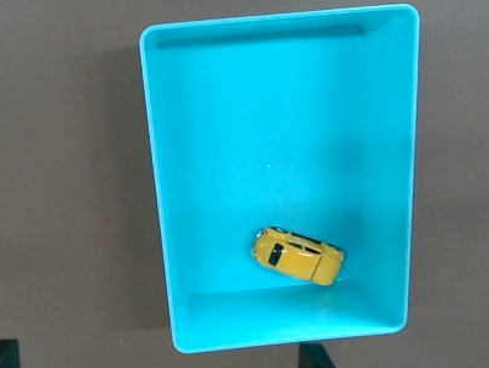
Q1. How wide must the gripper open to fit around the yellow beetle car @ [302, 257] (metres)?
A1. 0.045 m.

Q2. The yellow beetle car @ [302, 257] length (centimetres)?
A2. 10.3 cm.

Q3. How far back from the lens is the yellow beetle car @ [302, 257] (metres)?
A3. 0.533 m.

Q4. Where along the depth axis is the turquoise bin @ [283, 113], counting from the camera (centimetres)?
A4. 52.4 cm.

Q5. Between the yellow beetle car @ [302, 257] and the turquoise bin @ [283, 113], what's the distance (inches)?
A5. 6.4 in.

